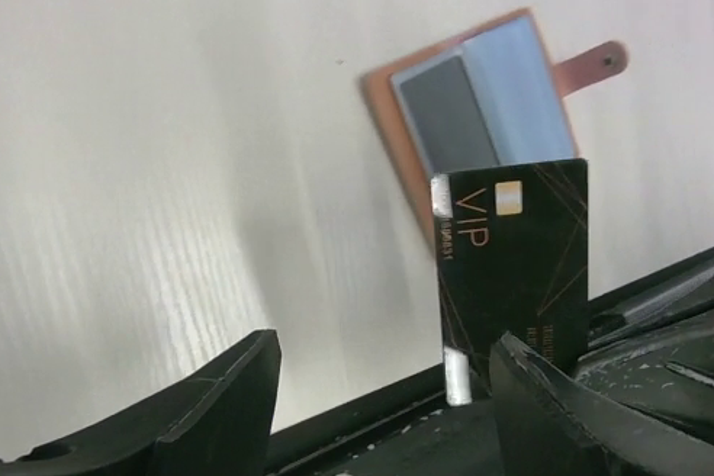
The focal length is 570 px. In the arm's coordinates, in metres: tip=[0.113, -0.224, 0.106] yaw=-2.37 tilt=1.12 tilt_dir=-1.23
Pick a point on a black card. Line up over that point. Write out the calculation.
Black card: pixel (515, 261)
Where the gripper would land: (223, 341)
Error right in the picture ~ 0.060 m
Error up in the picture ~ 0.028 m
Picture right, in the arm's axes = (cos(yaw), sin(yaw)) = (cos(-2.37), sin(-2.37)) = (-0.717, -0.697)
Picture up, in the arm's axes = (-sin(yaw), cos(yaw)) = (0.697, -0.717)
Move = error right * picture right + error up * picture up = 0.060 * (-0.717, -0.697) + 0.028 * (0.697, -0.717) = (-0.024, -0.062) m
Target = tip + move = (0.113, -0.224) + (-0.024, -0.062) = (0.089, -0.286) m
Distance to move = sqrt((-0.024)**2 + (-0.062)**2) = 0.066 m
Already lined up (within 0.02 m)? 0.066 >= 0.02, so no
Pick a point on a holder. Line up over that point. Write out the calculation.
Holder: pixel (486, 89)
Where the gripper would land: (223, 341)
Error right in the picture ~ 0.150 m
Error up in the picture ~ 0.140 m
Picture right, in the arm's axes = (cos(yaw), sin(yaw)) = (cos(-2.37), sin(-2.37)) = (-0.717, -0.697)
Picture up, in the arm's axes = (-sin(yaw), cos(yaw)) = (0.697, -0.717)
Move = error right * picture right + error up * picture up = 0.150 * (-0.717, -0.697) + 0.140 * (0.697, -0.717) = (-0.010, -0.205) m
Target = tip + move = (0.113, -0.224) + (-0.010, -0.205) = (0.103, -0.429) m
Distance to move = sqrt((-0.010)**2 + (-0.205)**2) = 0.205 m
Already lined up (within 0.02 m)? 0.205 >= 0.02, so no
